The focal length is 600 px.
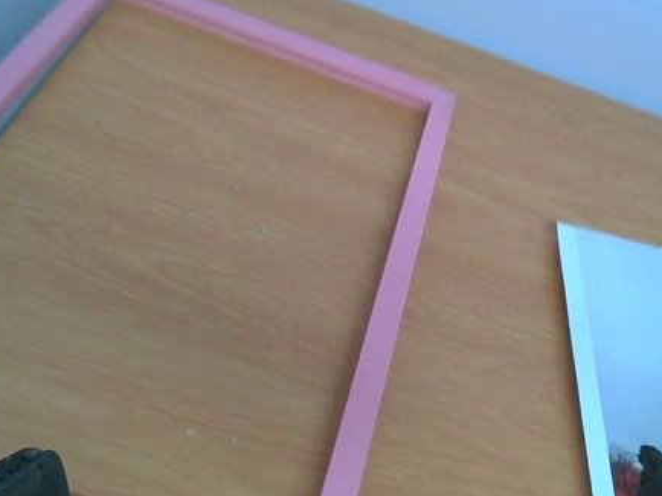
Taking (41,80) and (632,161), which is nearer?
(41,80)

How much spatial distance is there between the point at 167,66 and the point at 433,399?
1.141ft

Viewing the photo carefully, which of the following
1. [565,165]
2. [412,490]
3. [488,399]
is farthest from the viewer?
[565,165]

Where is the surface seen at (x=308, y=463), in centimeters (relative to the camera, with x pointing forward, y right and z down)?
(35.2, -1.3, 12.9)

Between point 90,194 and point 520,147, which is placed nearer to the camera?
point 90,194

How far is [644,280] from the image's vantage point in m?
0.491

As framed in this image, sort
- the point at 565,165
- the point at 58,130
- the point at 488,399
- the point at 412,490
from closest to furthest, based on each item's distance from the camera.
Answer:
1. the point at 412,490
2. the point at 488,399
3. the point at 58,130
4. the point at 565,165

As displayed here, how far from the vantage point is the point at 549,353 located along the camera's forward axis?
43.2cm

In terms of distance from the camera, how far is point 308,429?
0.363 meters

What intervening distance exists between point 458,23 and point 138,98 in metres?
0.330

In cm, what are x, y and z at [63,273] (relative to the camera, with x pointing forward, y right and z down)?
(38.7, -17.2, 1.7)

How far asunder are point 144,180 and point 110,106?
0.079m

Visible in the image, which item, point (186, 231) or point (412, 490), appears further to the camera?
point (186, 231)

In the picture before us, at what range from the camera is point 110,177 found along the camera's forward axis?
43.6cm

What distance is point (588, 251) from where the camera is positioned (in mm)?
495

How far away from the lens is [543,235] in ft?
1.632

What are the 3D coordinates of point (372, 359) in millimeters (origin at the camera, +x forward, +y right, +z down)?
(382, 27, 72)

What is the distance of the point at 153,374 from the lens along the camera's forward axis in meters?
0.362

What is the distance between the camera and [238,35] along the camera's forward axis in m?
0.545

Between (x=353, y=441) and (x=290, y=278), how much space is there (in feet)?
0.410

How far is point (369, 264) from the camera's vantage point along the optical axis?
442 mm

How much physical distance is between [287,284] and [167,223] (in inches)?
3.77

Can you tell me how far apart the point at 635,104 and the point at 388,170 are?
31.6cm
